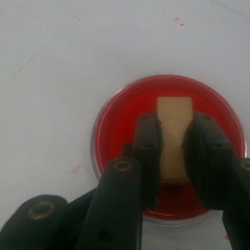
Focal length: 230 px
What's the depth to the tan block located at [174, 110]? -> The camera is 3.7 inches from the tan block located at [174, 110].
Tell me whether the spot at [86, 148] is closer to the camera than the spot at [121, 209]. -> No
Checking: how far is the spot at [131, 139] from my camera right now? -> About 4.5 inches.
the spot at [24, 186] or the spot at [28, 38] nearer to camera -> Pretty sure it's the spot at [24, 186].
